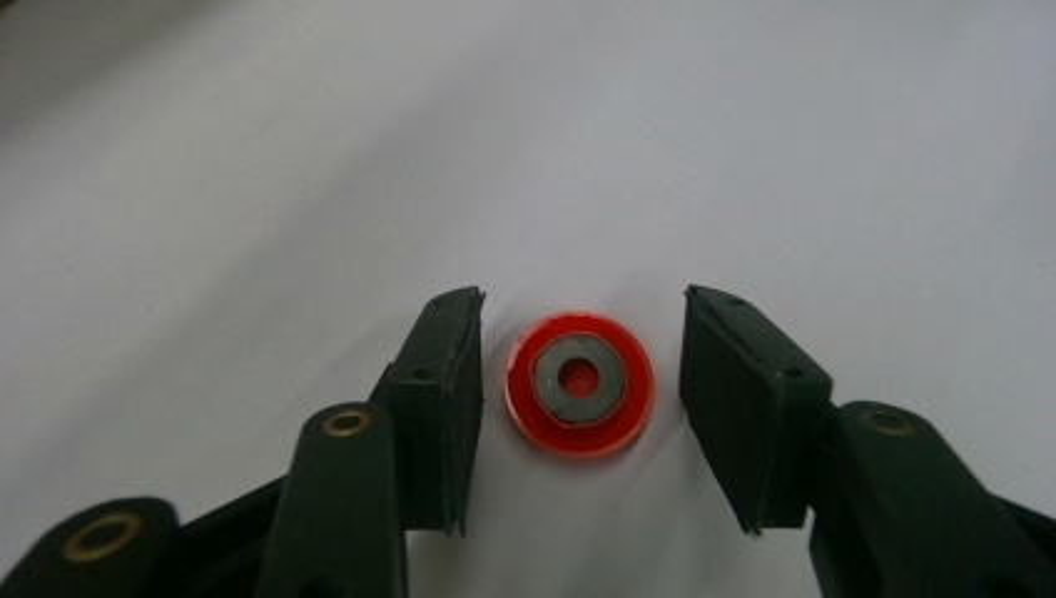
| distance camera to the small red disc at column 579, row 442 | 10.2 cm |
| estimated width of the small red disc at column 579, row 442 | 2.8 cm |
